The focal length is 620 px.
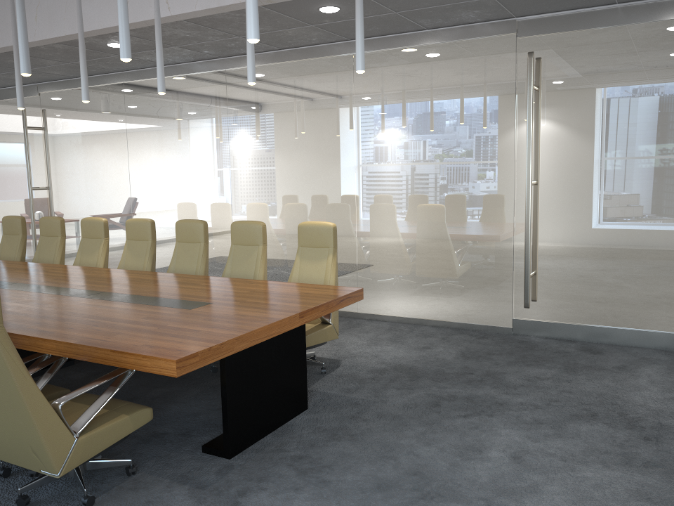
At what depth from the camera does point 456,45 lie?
278 inches

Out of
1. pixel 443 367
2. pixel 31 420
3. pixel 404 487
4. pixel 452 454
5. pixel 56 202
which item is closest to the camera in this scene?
pixel 31 420

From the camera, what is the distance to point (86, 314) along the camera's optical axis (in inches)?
181

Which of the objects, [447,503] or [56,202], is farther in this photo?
[56,202]

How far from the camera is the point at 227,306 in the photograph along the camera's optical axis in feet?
15.7

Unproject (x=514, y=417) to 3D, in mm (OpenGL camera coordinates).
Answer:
(1359, -1261, -4769)

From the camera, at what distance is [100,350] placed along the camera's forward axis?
3694 mm

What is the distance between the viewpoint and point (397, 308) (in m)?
7.84

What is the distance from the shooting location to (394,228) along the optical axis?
772 centimetres

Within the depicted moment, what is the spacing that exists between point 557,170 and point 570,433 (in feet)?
10.7

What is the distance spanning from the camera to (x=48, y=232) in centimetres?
818

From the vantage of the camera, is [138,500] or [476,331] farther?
[476,331]

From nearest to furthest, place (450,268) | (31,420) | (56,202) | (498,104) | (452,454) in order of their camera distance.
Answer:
(31,420) → (452,454) → (498,104) → (450,268) → (56,202)

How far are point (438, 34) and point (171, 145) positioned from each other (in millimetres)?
4337

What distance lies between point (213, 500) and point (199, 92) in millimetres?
6584

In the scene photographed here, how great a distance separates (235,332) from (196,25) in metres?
4.15

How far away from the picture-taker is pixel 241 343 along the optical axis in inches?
154

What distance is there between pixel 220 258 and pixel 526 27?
5.14 metres

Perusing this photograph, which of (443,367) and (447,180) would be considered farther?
(447,180)

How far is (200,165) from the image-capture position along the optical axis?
909 centimetres

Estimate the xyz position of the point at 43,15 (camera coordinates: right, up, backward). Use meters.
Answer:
(-3.36, 2.72, -7.15)

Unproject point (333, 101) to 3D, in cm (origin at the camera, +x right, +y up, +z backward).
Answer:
(-4, 192, -791)

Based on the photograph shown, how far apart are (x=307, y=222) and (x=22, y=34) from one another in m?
2.99
